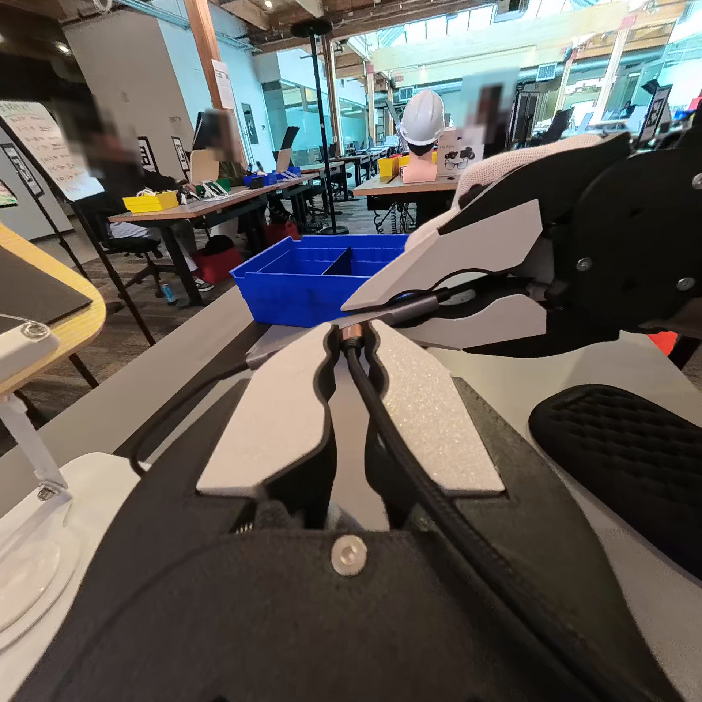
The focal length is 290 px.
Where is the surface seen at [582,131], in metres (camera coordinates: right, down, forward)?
(3.246, -3.077, 4.128)

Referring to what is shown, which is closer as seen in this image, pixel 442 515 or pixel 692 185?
pixel 442 515

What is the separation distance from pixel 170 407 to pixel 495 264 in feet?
1.325

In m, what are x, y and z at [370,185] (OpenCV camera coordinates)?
(0.113, -0.980, 1.741)

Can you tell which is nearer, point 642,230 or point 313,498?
point 313,498

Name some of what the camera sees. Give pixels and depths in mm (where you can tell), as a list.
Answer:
- blue divided bin (296, 289): 463 mm
- easel board (49, 148): 1119 mm
- copper-collared plug (350, 333): 132 mm
- slim grey hub (291, 336)
- white hard hat (422, 116): 1392 mm
- pale table (494, 372): 376 mm

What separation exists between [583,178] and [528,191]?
0.019 metres

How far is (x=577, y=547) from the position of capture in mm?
54

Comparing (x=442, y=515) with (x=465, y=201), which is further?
(x=465, y=201)

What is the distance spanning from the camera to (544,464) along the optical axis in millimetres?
68

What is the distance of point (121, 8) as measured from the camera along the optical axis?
15.160 ft

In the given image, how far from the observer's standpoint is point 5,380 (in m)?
0.185

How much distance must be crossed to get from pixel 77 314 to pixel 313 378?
0.836ft

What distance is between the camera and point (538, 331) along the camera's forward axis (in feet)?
0.480

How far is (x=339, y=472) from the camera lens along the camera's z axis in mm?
284

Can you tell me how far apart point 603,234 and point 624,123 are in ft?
20.452

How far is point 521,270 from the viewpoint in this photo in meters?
0.149

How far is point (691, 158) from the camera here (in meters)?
0.105
